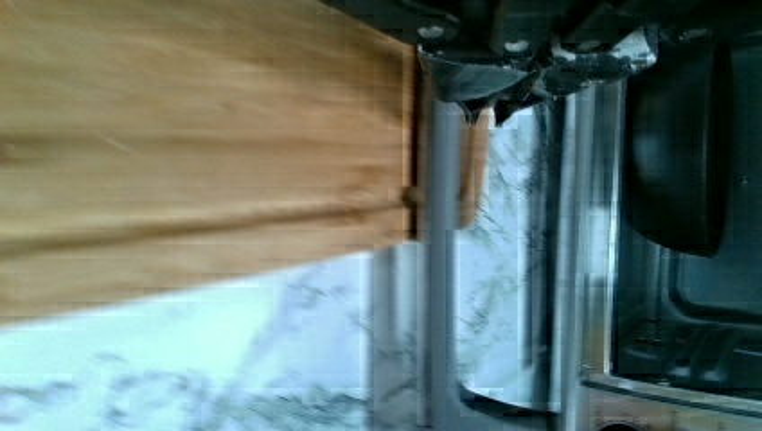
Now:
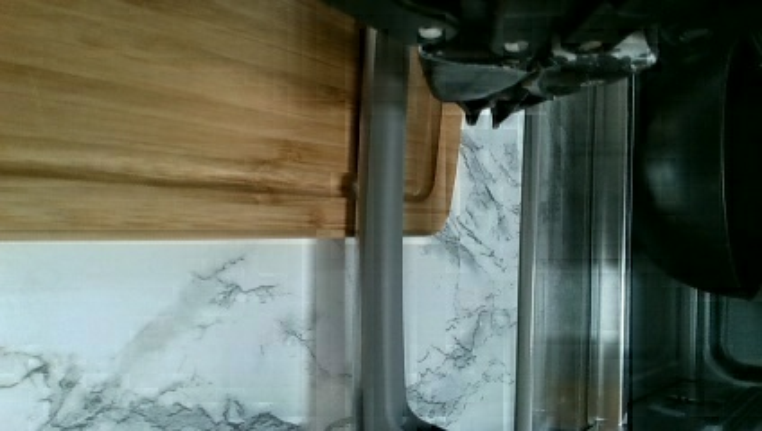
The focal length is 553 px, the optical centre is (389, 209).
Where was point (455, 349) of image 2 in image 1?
[474, 317]
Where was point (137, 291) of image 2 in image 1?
[249, 306]
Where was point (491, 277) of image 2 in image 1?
[500, 250]
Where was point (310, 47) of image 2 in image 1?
[381, 77]
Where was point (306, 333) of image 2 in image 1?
[366, 322]
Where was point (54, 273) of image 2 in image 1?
[192, 301]
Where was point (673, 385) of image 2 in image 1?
[636, 328]
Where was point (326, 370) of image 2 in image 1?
[381, 350]
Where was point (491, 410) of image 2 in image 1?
[497, 364]
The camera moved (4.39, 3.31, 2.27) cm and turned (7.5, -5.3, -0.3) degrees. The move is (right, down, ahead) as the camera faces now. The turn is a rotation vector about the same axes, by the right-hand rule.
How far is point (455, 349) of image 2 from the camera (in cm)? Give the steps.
Match in image 1: (474, 317)
Lens distortion: small
Corrected for the turn = (474, 317) rotated by (-7.5, 5.3, 0.3) degrees = (531, 398)
Disparity in x = 531 − 455 = 76 px
Pixels from centre = 531 − 389 = 142 px
Depth = (focal length × move right − pixels from centre × move ahead) / disparity = (553 × 4.39 − 142 × 2.27) / 76 = (2427.67 − 322.34) / 76 = 2105.33 / 76 = 27.7 cm
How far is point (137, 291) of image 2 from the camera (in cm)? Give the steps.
Match in image 1: (249, 306)
Lens distortion: small
Corrected for the turn = (249, 306) rotated by (-7.5, 5.3, 0.3) degrees = (298, 380)
Disparity in x = 298 − 137 = 161 px
Pixels from centre = 298 − 389 = -91 px
Depth = (focal length × move right − pixels from centre × move ahead) / disparity = (553 × 4.39 − (-91) × 2.27) / 161 = (2427.67 − (-206.57)) / 161 = 2634.24 / 161 = 16.4 cm
